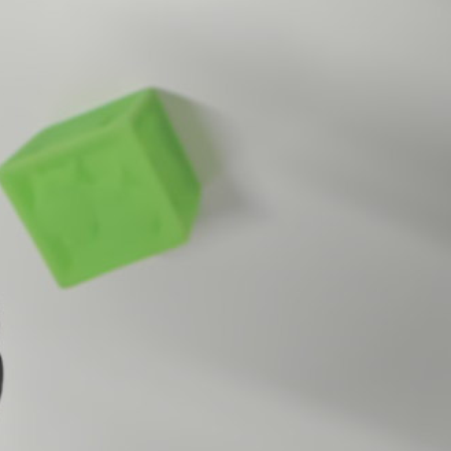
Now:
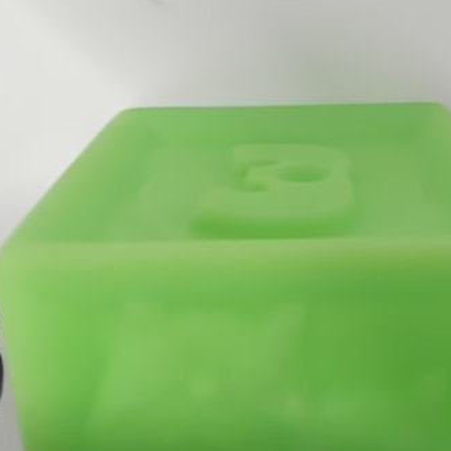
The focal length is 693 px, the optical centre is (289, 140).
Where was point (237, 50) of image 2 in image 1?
[67, 91]
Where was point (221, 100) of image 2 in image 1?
[69, 111]
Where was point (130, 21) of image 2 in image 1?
[27, 95]
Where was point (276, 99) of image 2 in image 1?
[88, 103]
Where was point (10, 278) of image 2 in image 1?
out of view
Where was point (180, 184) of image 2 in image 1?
[43, 139]
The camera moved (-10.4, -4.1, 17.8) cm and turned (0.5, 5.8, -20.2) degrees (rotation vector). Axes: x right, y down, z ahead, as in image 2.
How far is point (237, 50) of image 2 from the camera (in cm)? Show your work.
Match in image 1: (67, 91)
Lens distortion: small
With the camera's turn undone = (67, 91) rotated by (-0.5, -5.8, 20.2) degrees = (20, 6)
Shift in x = 20 - 237 = -217 px
Pixels from centre = 20 - 289 = -269 px
Depth = (focal length · move right - pixels from centre · move ahead) / shift = (693 · (-10.4) - (-269) · 17.8) / (-217) = (-7207.2 - (-4788.2)) / (-217) = -2419 / (-217) = 11.1 cm
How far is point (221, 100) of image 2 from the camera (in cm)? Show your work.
Match in image 1: (69, 111)
Lens distortion: small
With the camera's turn undone = (69, 111) rotated by (-0.5, -5.8, 20.2) degrees = (14, 27)
Shift in x = 14 - 221 = -207 px
Pixels from centre = 14 - 289 = -275 px
Depth = (focal length · move right - pixels from centre · move ahead) / shift = (693 · (-10.4) - (-275) · 17.8) / (-207) = (-7207.2 - (-4895)) / (-207) = -2312.2 / (-207) = 11.2 cm
